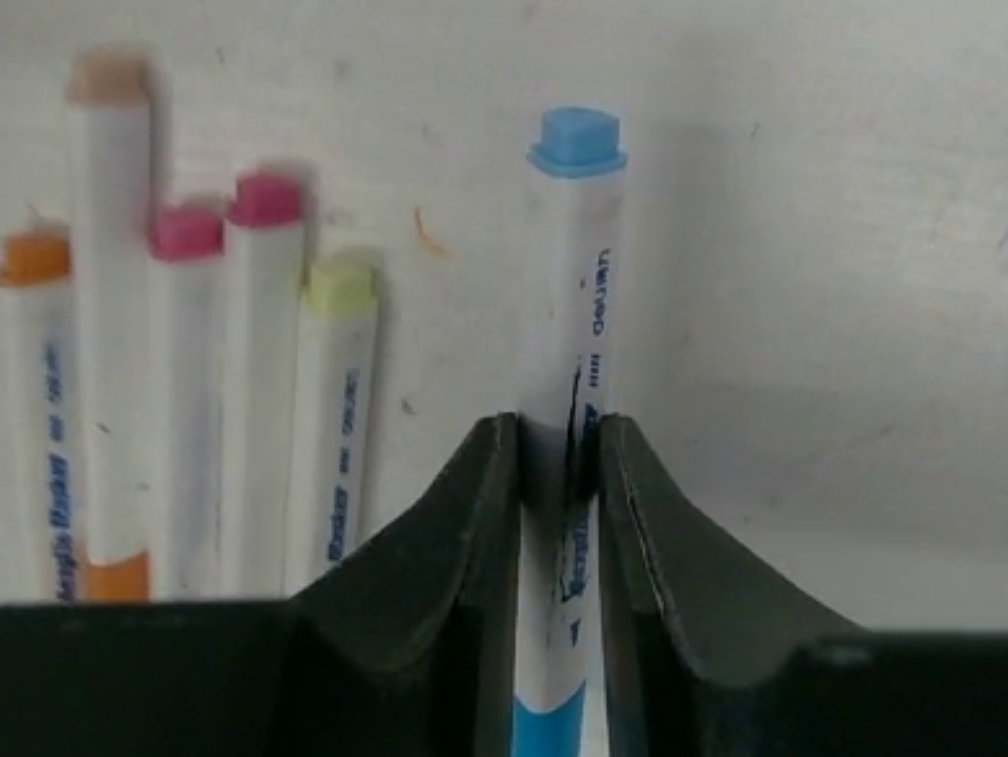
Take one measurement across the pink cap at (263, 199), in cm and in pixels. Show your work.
Real size ~ 1.1 cm
Endpoints: (234, 199), (301, 199)
Size in the image = 301 - 234 = 67 px
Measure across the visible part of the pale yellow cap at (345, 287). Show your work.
Real size ~ 1.1 cm
Endpoints: (307, 287), (371, 287)
Size in the image = 371 - 307 = 64 px
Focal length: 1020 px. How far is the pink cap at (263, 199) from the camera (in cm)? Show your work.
Distance from the camera = focal length * real size / size in the image = 1020 * 1.1 / 67 = 16.7 cm
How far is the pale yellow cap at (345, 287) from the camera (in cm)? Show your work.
Distance from the camera = focal length * real size / size in the image = 1020 * 1.1 / 64 = 17.5 cm
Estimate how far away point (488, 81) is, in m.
0.16
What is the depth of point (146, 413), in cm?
18.3
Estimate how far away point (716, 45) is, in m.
0.16
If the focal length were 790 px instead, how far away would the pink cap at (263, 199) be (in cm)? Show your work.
Distance from the camera = focal length * real size / size in the image = 790 * 1.1 / 67 = 13.0 cm
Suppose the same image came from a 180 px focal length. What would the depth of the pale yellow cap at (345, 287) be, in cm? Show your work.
Distance from the camera = focal length * real size / size in the image = 180 * 1.1 / 64 = 3.1 cm
